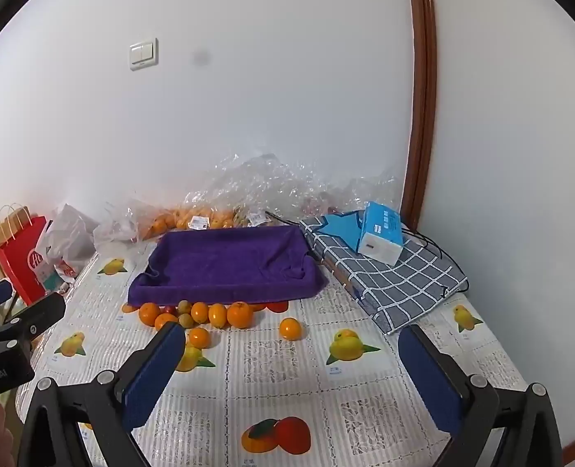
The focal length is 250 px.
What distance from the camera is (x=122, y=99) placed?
54.5 cm

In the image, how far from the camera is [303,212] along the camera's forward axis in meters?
0.675

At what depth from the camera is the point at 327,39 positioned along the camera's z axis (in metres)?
0.540

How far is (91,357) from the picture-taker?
0.294 meters

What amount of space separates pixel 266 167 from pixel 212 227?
0.739 feet

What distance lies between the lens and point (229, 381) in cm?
29.4

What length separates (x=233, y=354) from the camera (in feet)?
1.104

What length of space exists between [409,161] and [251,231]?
54.2 cm

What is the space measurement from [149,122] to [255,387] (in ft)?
2.306

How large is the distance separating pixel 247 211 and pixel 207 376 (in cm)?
44.3

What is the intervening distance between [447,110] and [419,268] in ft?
1.506

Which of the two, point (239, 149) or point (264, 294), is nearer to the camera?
point (264, 294)

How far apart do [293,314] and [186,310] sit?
0.183 meters

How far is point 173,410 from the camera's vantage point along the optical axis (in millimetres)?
247

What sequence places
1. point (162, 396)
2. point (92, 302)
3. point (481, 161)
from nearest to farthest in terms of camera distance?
point (162, 396) < point (92, 302) < point (481, 161)

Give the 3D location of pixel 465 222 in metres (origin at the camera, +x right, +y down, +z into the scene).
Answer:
(0.474, -0.038, 0.556)

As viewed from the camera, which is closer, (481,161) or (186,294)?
(186,294)

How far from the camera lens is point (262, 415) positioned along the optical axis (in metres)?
0.254

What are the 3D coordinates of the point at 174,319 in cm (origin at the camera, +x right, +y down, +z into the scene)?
(-18.5, 13.6, 36.6)

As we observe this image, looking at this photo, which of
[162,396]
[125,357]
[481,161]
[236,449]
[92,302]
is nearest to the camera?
[236,449]

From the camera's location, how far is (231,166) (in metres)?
0.686

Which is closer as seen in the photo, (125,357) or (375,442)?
(375,442)

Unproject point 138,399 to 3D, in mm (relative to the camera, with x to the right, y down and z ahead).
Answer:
(-51, 55, 61)
